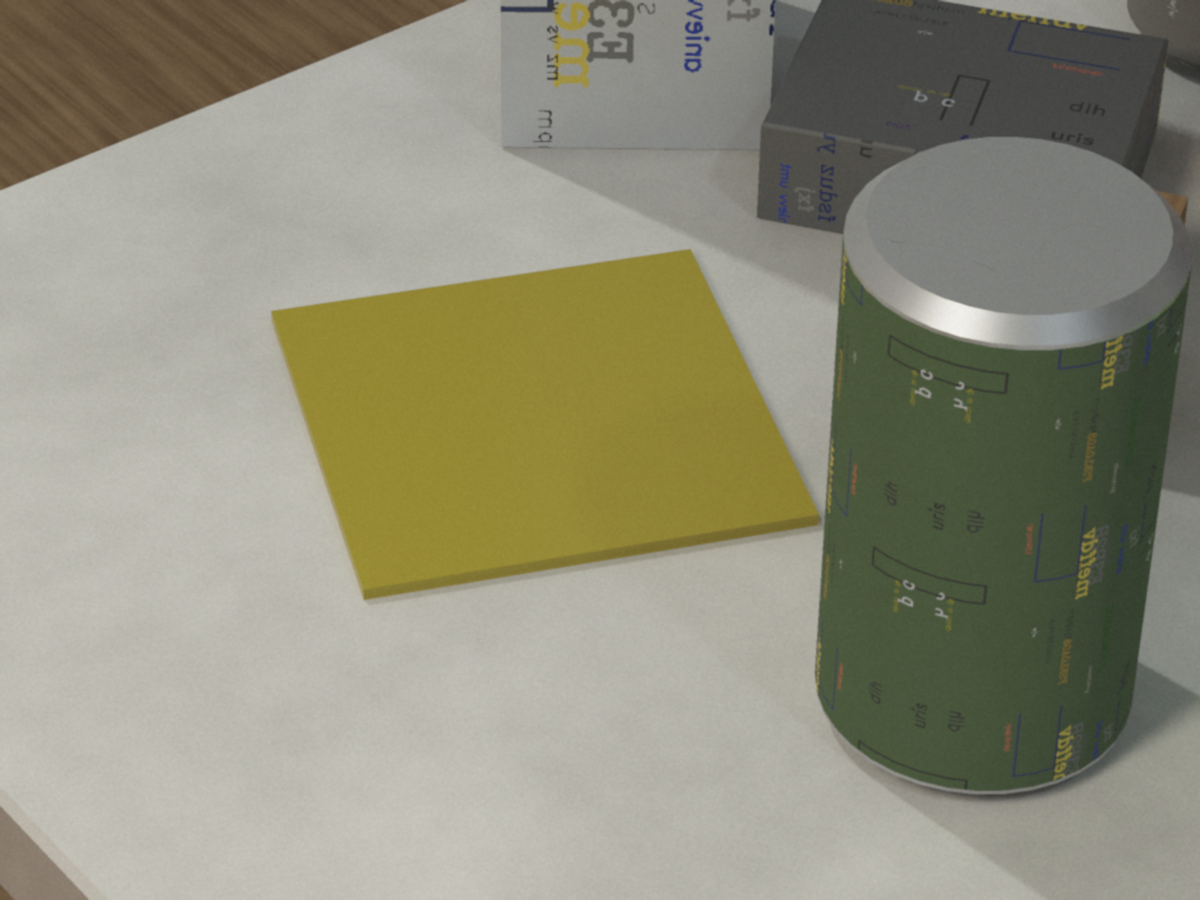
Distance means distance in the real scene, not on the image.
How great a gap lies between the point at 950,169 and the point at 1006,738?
4.54 inches

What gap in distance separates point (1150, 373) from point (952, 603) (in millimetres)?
61

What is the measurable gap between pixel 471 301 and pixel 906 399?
204 mm

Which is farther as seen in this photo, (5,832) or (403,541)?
(403,541)

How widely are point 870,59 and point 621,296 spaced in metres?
0.09

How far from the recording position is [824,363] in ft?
2.90

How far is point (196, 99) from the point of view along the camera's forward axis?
6.971 ft

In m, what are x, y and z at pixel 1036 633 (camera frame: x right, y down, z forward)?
(0.085, 0.036, 0.740)

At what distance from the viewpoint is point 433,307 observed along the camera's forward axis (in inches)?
35.17

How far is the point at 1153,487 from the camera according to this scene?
739mm

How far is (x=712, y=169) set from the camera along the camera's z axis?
945 mm

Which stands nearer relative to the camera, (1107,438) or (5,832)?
(1107,438)

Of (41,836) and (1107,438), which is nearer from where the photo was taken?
(1107,438)

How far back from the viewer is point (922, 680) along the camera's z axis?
75.2 cm

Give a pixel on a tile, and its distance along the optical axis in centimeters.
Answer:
(536, 423), 86.0 centimeters

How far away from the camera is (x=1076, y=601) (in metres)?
0.74

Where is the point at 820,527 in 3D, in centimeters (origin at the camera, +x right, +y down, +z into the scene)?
(4.9, 1.7, 83.8)

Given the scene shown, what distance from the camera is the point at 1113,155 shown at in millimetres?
901
